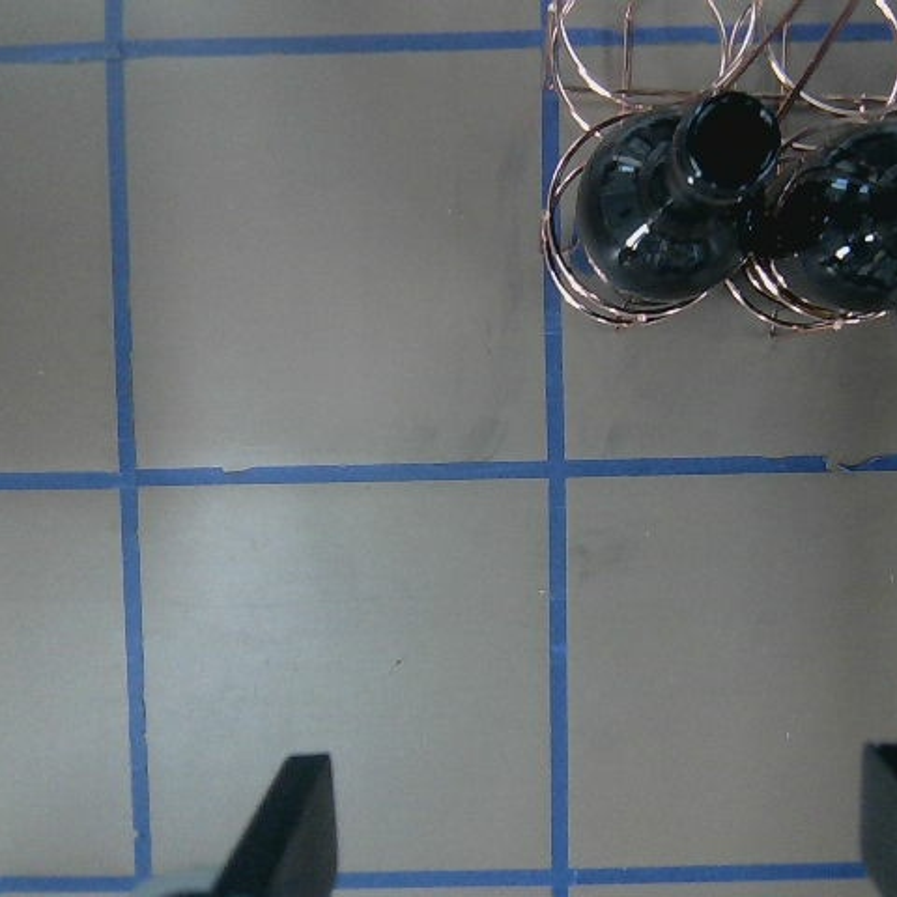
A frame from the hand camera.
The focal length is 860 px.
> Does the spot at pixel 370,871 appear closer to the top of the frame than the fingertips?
no
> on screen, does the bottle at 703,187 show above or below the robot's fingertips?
above
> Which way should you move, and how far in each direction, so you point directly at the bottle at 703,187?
right 4 cm, up 12 cm
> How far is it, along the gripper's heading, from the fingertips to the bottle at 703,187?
about 9 cm
